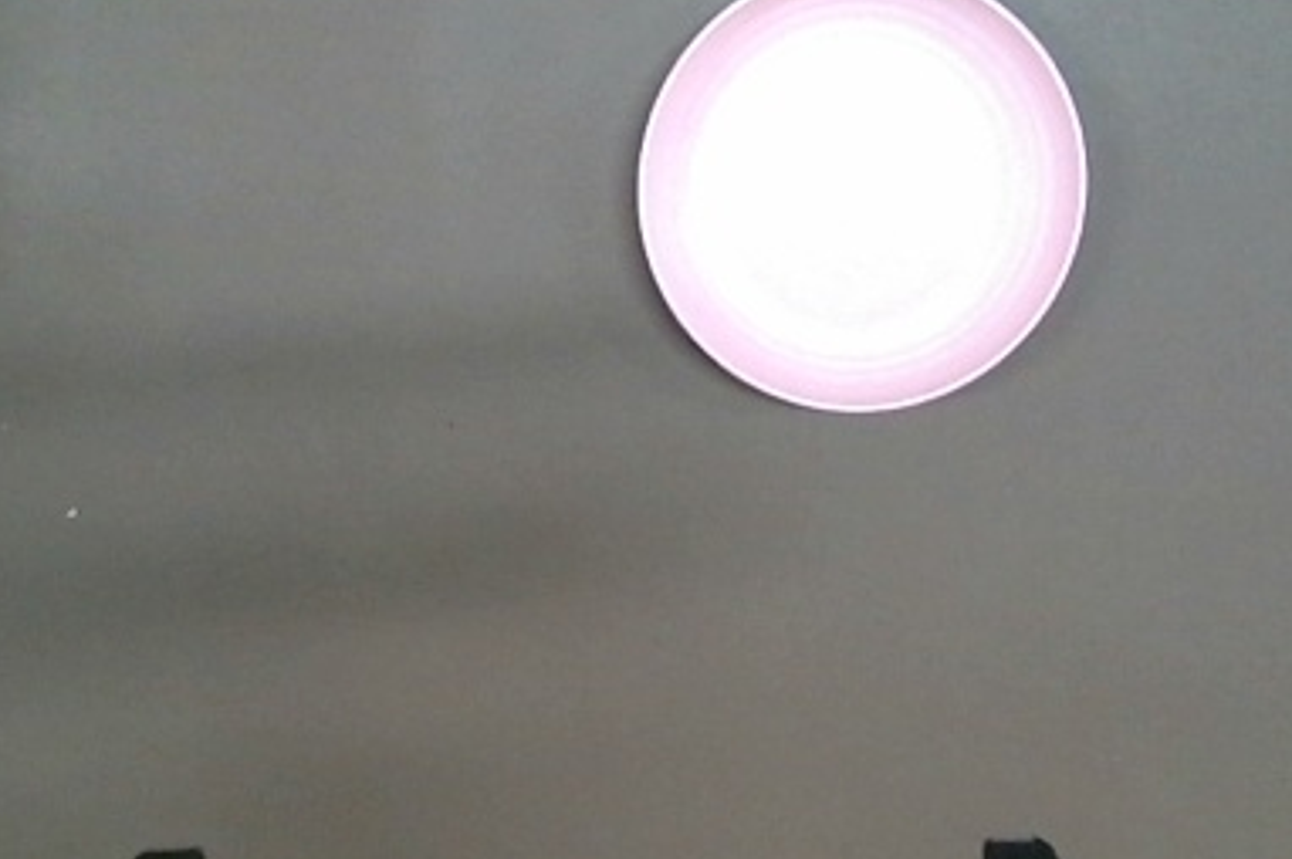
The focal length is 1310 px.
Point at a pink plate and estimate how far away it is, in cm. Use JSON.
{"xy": [860, 164], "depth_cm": 58.6}
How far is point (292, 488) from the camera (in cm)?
62.0
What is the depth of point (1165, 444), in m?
0.611
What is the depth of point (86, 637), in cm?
63.4
